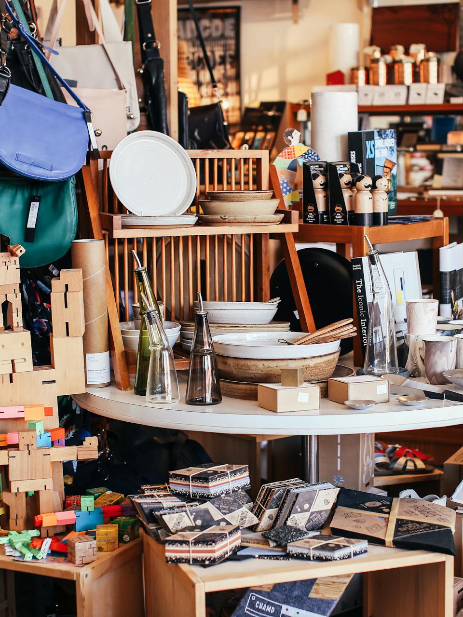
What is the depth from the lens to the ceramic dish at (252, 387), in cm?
224.4
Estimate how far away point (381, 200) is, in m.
2.592
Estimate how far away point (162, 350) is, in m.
2.188
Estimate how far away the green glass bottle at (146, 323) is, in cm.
228.7
